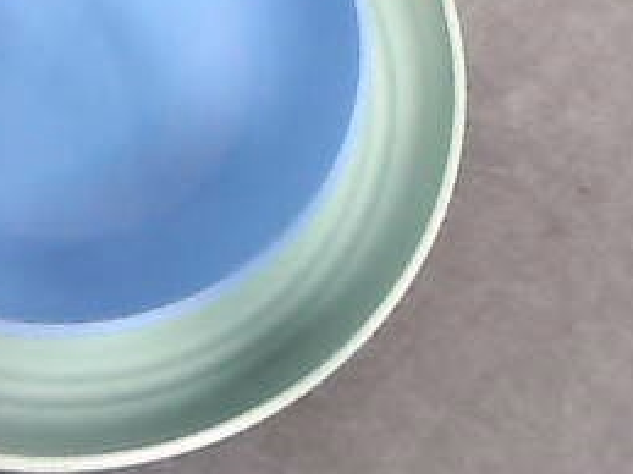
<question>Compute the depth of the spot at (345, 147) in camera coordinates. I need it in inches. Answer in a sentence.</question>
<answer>The estimated depth of the spot at (345, 147) from the camera is 10.5 inches.</answer>
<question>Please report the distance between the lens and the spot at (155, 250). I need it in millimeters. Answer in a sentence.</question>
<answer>The spot at (155, 250) sits 278 millimeters from the camera.</answer>
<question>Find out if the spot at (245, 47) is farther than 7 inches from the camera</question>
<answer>Yes.</answer>
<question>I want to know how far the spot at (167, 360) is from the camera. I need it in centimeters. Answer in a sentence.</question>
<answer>From where the picture was taken, the spot at (167, 360) is about 29.1 centimeters away.</answer>
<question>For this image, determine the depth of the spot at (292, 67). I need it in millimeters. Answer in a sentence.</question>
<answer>Along the camera's viewing axis, the spot at (292, 67) is 292 millimeters out.</answer>
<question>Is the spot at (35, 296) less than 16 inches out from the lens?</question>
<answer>Yes.</answer>
